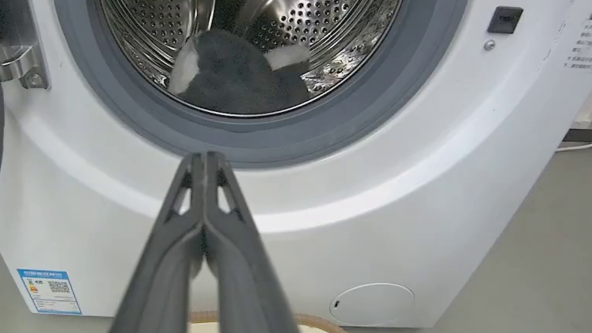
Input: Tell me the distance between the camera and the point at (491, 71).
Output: 37.3cm
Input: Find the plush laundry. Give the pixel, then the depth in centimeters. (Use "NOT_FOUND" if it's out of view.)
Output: (236, 79), 47.4cm
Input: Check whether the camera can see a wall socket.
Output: No
